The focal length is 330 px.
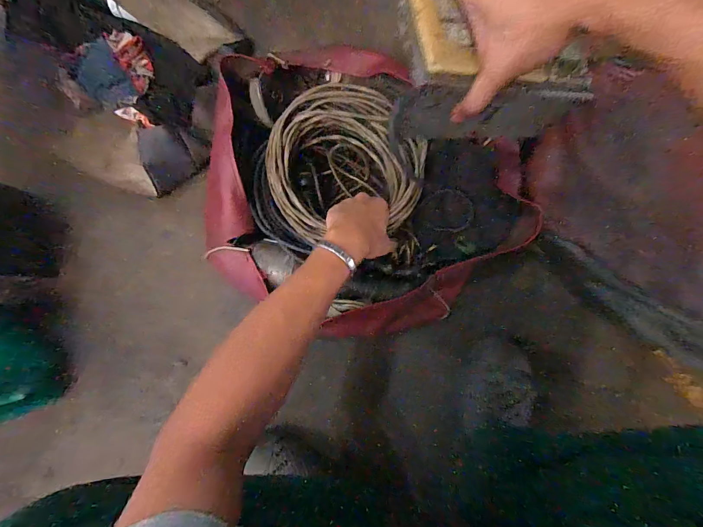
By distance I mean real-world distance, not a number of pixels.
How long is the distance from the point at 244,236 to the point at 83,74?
450mm

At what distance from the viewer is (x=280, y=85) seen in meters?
0.57

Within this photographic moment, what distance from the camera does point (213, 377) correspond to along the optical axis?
0.891 ft

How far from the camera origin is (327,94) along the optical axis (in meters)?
0.49

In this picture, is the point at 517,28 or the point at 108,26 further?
the point at 108,26

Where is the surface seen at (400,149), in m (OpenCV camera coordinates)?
(0.068, -0.159, 0.459)

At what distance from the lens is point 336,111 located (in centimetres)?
50.0

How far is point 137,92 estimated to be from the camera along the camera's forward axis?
0.62 m

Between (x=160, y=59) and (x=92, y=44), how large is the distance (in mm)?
128

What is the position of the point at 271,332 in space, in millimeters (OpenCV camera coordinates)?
(-72, 61, 294)

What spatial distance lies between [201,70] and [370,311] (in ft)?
1.82

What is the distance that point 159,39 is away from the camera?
2.055 feet

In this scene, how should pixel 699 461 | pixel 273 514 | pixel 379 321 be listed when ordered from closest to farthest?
pixel 699 461 < pixel 273 514 < pixel 379 321

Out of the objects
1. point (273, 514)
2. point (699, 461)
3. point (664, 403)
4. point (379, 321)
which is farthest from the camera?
point (379, 321)

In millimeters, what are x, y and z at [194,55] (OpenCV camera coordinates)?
(-303, -402, 636)

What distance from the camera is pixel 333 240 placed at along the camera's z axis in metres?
0.38

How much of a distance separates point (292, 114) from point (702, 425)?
53.7 centimetres

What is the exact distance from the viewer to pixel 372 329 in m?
0.47

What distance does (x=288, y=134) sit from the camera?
0.50 metres

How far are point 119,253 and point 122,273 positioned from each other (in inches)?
1.81

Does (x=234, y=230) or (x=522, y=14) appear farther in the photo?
(x=234, y=230)

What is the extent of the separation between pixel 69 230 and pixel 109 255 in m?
0.08

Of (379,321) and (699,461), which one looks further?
(379,321)
